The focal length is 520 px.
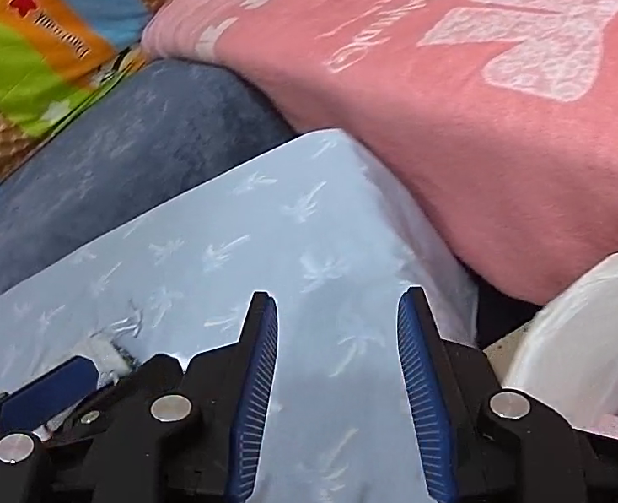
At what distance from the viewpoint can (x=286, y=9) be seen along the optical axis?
2.513 ft

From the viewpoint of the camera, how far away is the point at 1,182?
1.011m

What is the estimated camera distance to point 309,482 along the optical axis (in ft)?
1.047

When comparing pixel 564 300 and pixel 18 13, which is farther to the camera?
pixel 18 13

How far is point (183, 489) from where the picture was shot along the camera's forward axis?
2.87 inches

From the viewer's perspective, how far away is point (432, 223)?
0.593 m

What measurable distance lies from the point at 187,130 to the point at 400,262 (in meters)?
0.550

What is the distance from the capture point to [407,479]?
0.293 m

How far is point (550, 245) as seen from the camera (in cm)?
43.8

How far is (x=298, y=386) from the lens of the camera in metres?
0.376

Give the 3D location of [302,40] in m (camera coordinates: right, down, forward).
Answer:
(-0.011, -0.279, 0.655)

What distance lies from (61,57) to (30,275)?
1.687ft

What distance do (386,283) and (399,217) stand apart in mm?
98

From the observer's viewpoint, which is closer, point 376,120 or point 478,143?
point 478,143

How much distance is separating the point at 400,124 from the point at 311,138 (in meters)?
0.114

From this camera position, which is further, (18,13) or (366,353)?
(18,13)

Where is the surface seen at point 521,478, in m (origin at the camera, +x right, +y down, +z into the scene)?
(0.030, 0.035, 0.068)

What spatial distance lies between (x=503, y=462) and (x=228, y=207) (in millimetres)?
507

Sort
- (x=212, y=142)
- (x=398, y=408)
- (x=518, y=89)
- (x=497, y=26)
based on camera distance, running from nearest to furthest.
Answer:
(x=398, y=408) → (x=518, y=89) → (x=497, y=26) → (x=212, y=142)

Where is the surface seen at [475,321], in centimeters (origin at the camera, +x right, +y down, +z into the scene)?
(19.4, 8.5, 59.3)

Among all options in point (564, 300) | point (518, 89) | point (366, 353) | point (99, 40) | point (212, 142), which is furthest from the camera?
point (99, 40)

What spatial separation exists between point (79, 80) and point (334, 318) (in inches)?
36.62

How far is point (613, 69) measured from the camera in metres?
0.368
